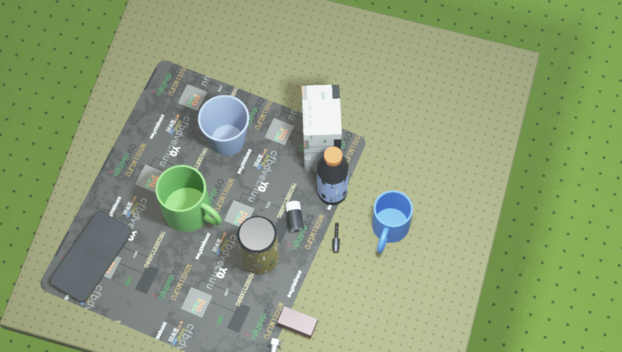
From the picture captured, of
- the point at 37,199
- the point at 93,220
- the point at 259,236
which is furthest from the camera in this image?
the point at 37,199

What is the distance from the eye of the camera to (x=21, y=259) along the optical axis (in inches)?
114.17

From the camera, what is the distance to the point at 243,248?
2.015 meters

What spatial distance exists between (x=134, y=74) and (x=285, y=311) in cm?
54.5

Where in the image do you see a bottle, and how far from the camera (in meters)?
(332, 177), 2.052 meters

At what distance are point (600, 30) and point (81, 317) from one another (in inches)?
65.11

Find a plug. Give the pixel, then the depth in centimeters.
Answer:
[336, 240], 212.7 centimeters

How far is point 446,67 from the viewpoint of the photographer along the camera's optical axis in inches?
89.34

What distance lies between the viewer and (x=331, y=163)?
2.017 meters

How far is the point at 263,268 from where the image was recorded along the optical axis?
2087 mm

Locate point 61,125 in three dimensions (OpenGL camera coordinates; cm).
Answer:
(-62.2, 12.5, -303.3)

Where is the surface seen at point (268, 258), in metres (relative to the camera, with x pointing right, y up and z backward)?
(-0.071, -0.139, -2.050)

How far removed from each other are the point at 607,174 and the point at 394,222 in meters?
1.008

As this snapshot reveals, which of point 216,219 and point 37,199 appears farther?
point 37,199

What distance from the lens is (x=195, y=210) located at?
2.071 metres

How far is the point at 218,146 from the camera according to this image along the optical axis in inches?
84.59

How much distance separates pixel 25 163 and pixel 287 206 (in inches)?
42.57

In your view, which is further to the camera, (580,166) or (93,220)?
(580,166)

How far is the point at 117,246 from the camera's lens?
213.1 centimetres
